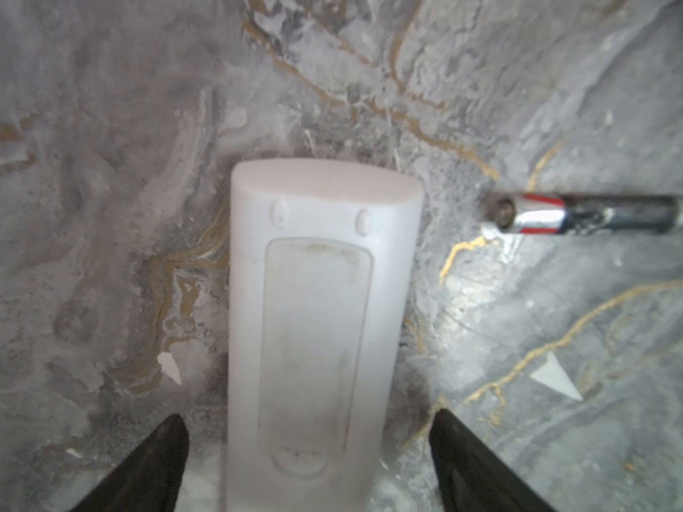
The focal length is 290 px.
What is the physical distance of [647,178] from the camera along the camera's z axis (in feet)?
0.29

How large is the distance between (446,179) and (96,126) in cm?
10.6

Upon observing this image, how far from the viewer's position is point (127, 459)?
0.07 m

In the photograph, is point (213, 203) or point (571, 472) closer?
point (213, 203)

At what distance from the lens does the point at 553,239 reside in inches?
3.63

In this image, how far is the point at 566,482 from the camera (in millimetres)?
110

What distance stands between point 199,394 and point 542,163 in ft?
0.43

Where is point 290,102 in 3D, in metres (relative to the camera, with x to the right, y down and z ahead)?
(-0.015, -0.041, 0.081)

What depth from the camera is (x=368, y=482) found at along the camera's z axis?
8.8cm

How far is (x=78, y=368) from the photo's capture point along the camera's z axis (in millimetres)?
97

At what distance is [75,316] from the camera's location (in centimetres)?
9.2

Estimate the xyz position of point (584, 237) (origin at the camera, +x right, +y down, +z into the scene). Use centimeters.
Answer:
(6.9, -0.5, 9.2)

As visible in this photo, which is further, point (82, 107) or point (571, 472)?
point (571, 472)

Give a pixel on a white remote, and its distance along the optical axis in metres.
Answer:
(319, 310), 0.073 metres

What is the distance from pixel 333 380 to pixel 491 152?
0.07 meters

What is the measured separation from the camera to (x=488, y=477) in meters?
0.07

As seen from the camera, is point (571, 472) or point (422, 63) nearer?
point (422, 63)

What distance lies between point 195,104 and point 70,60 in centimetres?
3.9
